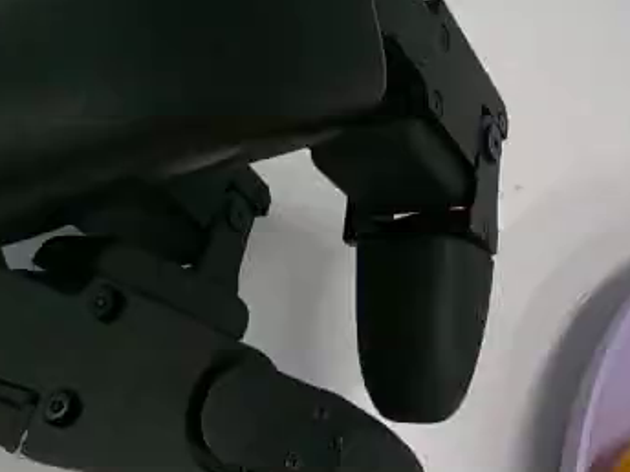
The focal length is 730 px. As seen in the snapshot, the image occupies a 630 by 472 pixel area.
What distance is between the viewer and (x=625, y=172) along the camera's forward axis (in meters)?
0.244

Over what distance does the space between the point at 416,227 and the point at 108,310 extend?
64 millimetres

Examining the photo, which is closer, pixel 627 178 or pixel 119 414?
pixel 119 414

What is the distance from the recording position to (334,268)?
0.654 feet

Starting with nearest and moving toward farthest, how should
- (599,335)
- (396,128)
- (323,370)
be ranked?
(396,128) < (323,370) < (599,335)

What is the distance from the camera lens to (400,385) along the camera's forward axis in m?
0.136

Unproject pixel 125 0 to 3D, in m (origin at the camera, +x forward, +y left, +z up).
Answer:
(0.068, 0.017, 0.021)

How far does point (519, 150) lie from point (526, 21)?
0.158 feet

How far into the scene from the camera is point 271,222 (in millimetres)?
196

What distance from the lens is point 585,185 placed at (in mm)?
236

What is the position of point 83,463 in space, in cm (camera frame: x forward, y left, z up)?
(8.4, 2.6, -2.6)

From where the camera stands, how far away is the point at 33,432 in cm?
8.1

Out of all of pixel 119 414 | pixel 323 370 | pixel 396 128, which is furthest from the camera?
pixel 323 370

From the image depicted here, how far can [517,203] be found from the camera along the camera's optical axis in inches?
8.87

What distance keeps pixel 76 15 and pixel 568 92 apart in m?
0.211

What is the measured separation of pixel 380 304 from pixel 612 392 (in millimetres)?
116

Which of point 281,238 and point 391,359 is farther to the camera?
point 281,238

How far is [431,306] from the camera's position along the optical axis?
13.2cm

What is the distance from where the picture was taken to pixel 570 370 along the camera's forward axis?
0.712 feet

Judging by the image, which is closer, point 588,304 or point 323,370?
point 323,370

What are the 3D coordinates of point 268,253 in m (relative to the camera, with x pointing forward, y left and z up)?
(0.194, 0.012, -0.005)
